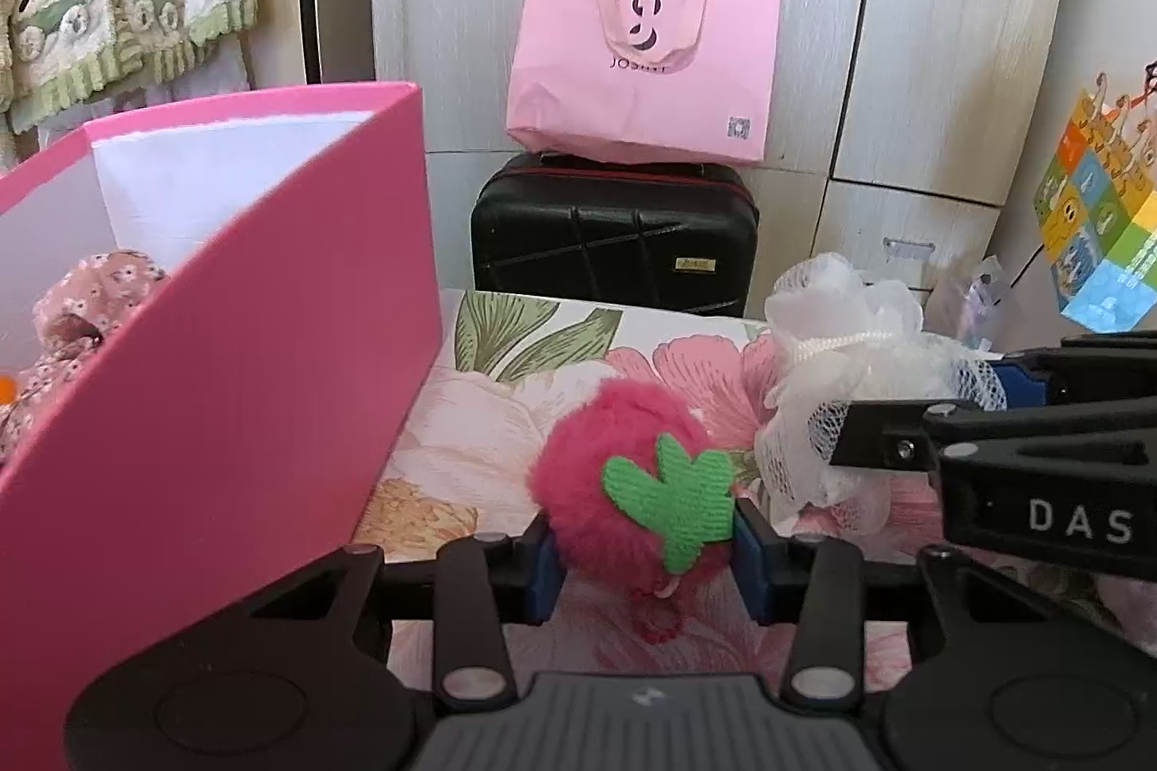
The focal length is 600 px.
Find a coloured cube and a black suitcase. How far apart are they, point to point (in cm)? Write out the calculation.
Coloured cube: pixel (1117, 239), depth ≈ 46.9 cm
Black suitcase: pixel (614, 231), depth ≈ 67.9 cm
Difference across the image ≈ 53.6 cm
Depth difference = 67.9 - 46.9 = 21.0 cm
Total distance = √(difference across the image² + depth difference²) = √(53.6² + 21.0²) = 57.6 cm
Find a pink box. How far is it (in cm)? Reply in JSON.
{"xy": [199, 390], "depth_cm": 8.9}
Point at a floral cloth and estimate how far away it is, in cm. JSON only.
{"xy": [494, 430], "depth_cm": 21.0}
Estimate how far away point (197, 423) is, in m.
0.089
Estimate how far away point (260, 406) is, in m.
0.112
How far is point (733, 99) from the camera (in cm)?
65.0
